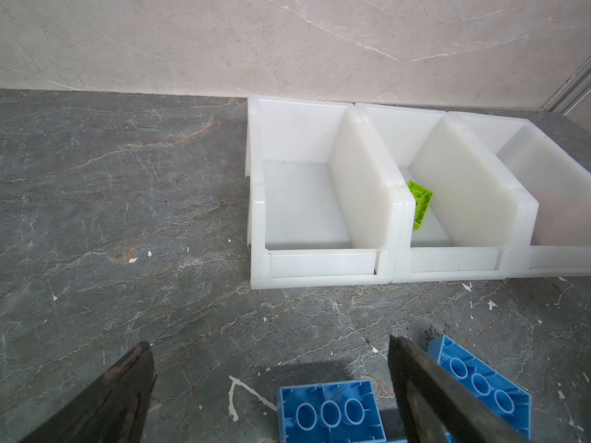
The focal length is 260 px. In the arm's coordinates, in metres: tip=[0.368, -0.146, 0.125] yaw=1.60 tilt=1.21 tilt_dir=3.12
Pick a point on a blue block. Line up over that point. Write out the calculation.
Blue block: at (506, 396)
Spot straight below the gripper: (254, 409)
Gap right in the picture ≈ 0.180 m
Gap up in the picture ≈ 0.006 m
Picture right, in the arm's axes = (cos(yaw), sin(yaw)) = (cos(1.60), sin(1.60)) = (-0.029, 1.000)
Picture up, in the arm's axes = (-sin(yaw), cos(yaw)) = (-1.000, -0.029)
Move = gap right × picture right + gap up × picture up = 0.180 × (-0.029, 1.000) + 0.006 × (-1.000, -0.029) = (-0.011, 0.180) m
Target = tip + move = (0.368, -0.146) + (-0.011, 0.180) = (0.357, 0.034) m
Length of the move = √((-0.011)² + 0.180²) = 0.180 m
Lined up before moving (within 0.02 m)? 0.180 ≥ 0.02, so no
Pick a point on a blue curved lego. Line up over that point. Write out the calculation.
Blue curved lego: at (445, 348)
Spot straight below the gripper: (254, 409)
Gap right in the picture ≈ 0.146 m
Gap up in the picture ≈ 0.034 m
Picture right, in the arm's axes = (cos(yaw), sin(yaw)) = (cos(1.60), sin(1.60)) = (-0.029, 1.000)
Picture up, in the arm's axes = (-sin(yaw), cos(yaw)) = (-1.000, -0.029)
Move = gap right × picture right + gap up × picture up = 0.146 × (-0.029, 1.000) + 0.034 × (-1.000, -0.029) = (-0.038, 0.145) m
Target = tip + move = (0.368, -0.146) + (-0.038, 0.145) = (0.330, -0.001) m
Length of the move = √((-0.038)² + 0.145²) = 0.150 m
Lined up before moving (within 0.02 m)? 0.150 ≥ 0.02, so no
